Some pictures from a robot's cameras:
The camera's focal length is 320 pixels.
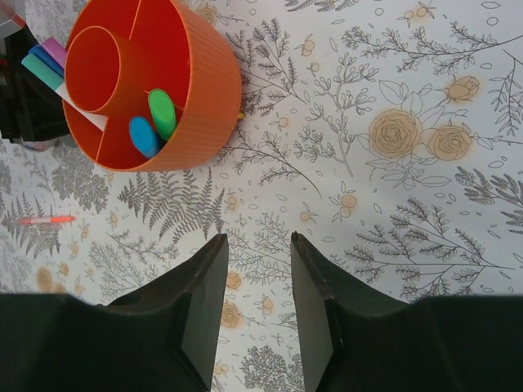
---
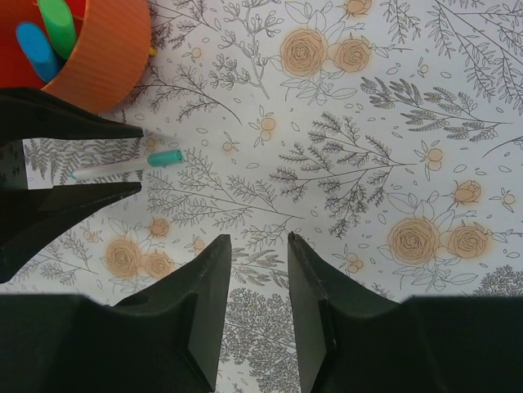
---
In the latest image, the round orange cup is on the left.
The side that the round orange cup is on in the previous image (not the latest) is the left.
